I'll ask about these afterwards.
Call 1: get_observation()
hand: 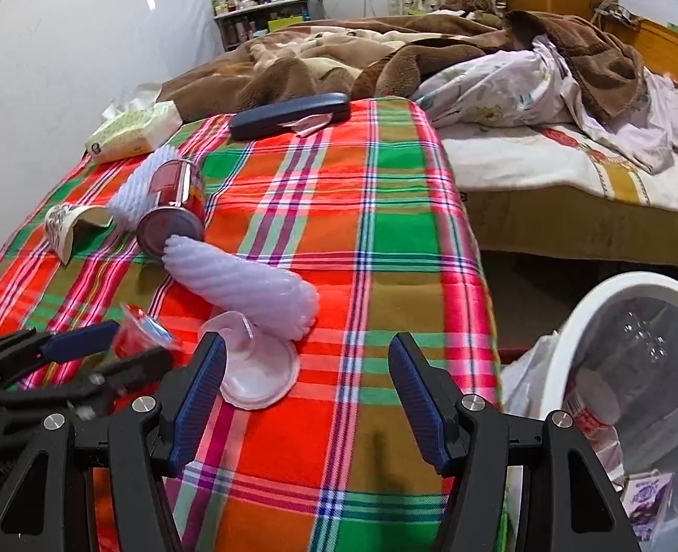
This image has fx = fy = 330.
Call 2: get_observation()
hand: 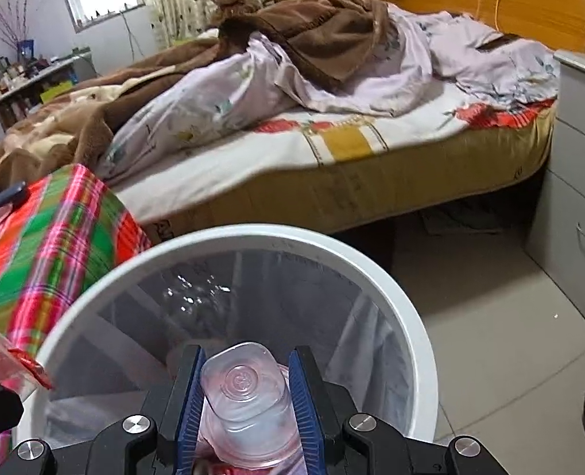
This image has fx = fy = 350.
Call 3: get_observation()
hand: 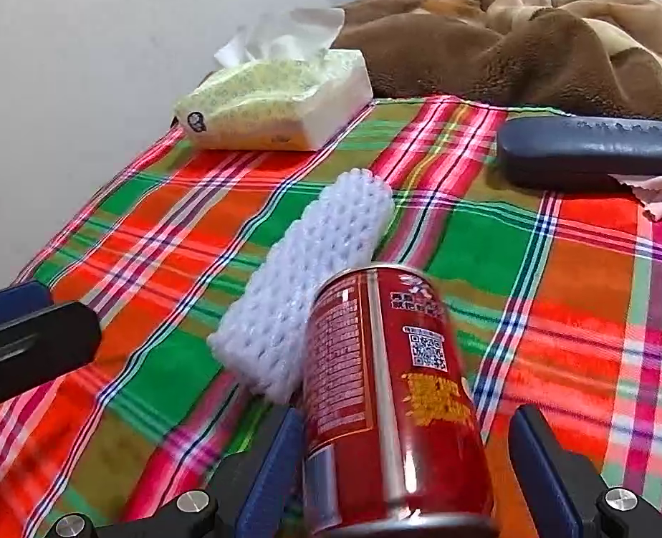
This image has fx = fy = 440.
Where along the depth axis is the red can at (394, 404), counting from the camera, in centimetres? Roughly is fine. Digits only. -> 10
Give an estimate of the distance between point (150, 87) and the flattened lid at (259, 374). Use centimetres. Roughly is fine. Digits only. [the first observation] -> 46
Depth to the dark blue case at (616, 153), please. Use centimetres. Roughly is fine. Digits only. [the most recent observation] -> 19
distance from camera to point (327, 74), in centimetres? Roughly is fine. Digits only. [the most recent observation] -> 30
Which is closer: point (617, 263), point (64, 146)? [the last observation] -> point (617, 263)
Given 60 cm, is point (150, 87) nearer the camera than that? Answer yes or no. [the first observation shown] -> Yes
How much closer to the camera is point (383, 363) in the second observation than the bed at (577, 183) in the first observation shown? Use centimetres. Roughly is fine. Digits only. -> 23
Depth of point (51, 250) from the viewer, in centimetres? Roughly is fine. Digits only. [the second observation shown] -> 30
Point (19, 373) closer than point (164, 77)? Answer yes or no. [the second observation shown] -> Yes
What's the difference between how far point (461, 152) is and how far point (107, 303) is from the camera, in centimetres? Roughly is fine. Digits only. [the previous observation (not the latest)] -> 43
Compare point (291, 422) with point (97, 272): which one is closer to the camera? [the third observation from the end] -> point (291, 422)
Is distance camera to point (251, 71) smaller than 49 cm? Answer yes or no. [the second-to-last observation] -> No
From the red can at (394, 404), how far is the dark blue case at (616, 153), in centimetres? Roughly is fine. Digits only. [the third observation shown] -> 19
